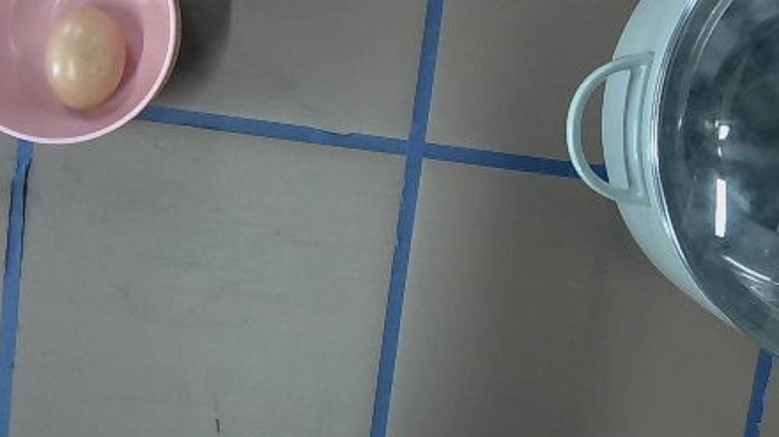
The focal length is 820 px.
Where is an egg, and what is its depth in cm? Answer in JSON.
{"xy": [84, 57], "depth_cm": 47.5}
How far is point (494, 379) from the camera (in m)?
0.53
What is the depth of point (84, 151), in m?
0.51
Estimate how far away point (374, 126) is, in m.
0.51
